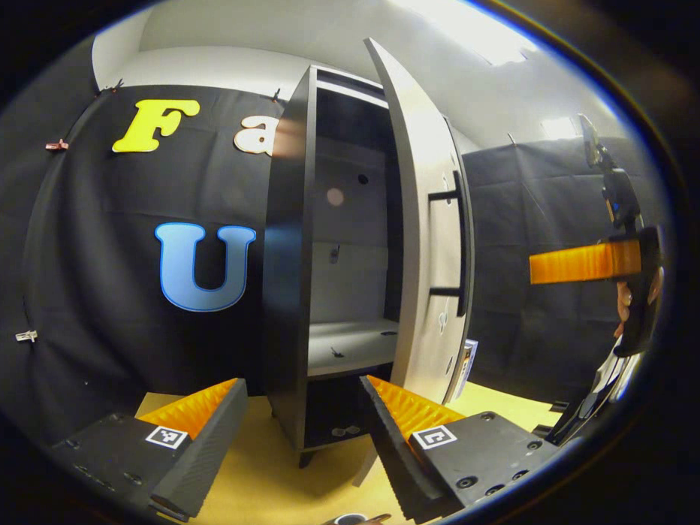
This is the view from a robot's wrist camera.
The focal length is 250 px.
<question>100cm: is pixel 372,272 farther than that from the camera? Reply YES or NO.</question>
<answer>NO</answer>
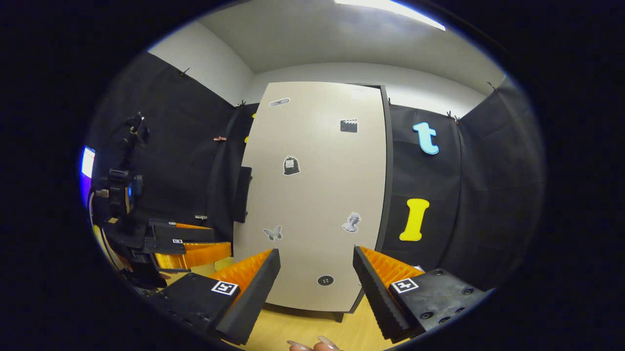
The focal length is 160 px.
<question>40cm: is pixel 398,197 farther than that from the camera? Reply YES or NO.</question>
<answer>YES</answer>
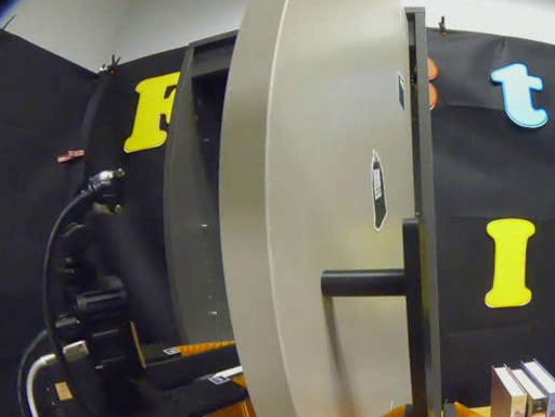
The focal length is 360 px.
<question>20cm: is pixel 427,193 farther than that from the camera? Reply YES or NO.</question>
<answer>YES</answer>
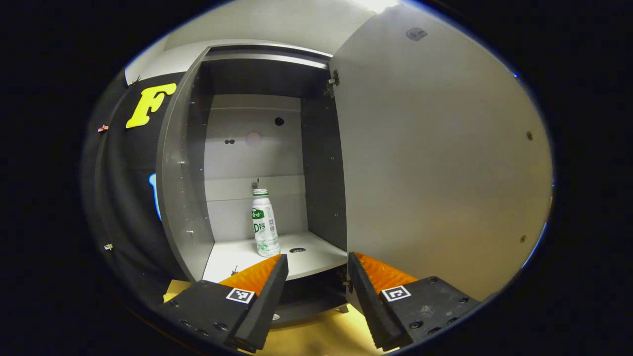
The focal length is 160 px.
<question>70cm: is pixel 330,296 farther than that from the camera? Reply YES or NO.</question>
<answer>NO</answer>
